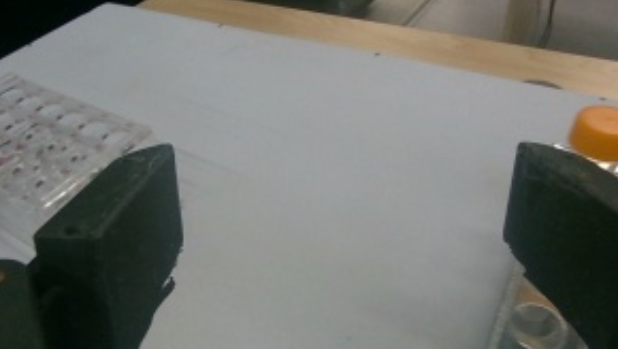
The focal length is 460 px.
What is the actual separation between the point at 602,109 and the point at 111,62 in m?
0.476

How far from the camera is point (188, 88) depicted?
45.0cm

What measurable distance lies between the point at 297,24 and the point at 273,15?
4.5cm

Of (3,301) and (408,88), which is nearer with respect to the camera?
(3,301)

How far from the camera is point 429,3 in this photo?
84.57 inches

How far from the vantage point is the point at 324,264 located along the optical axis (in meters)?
0.284

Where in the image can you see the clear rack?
[30, 145]

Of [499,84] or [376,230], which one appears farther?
[499,84]

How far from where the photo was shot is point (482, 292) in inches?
10.20

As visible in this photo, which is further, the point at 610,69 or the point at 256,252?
the point at 610,69

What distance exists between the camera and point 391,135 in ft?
1.211

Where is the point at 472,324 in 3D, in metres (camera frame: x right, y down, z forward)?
(0.087, 0.080, 0.247)

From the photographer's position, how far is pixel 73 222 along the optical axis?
0.230 ft

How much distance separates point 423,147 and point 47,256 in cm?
31.5

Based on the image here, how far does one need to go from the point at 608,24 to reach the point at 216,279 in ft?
6.825

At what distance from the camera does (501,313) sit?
0.173m

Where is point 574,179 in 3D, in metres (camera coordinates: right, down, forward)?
(0.048, 0.001, 0.083)

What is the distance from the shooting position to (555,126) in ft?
1.170
